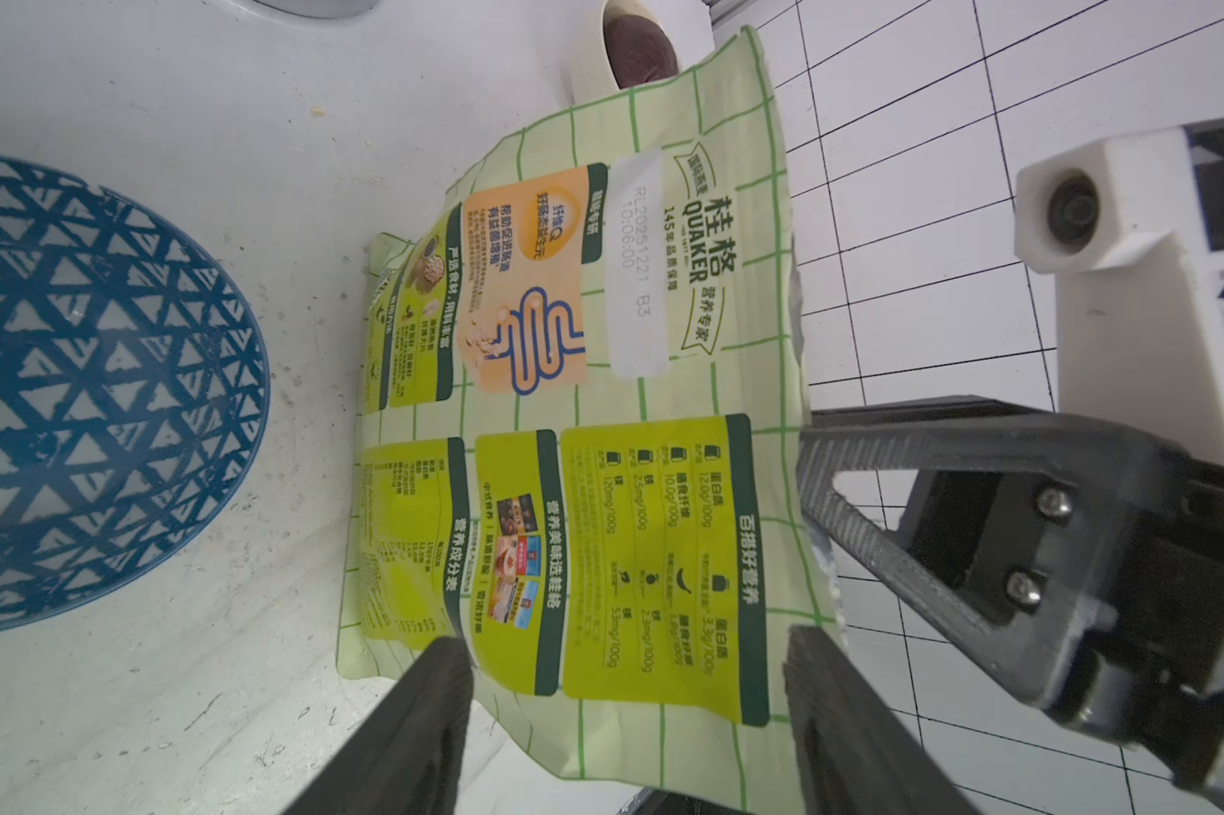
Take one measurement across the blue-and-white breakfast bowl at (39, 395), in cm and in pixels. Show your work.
Real span ≈ 11.6 cm
Edge pixels: (65, 173), (65, 610)
Span in pixels = 610 − 173 = 437 px
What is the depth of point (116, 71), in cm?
20.2
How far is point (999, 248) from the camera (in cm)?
49.2
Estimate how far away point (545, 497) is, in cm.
15.6
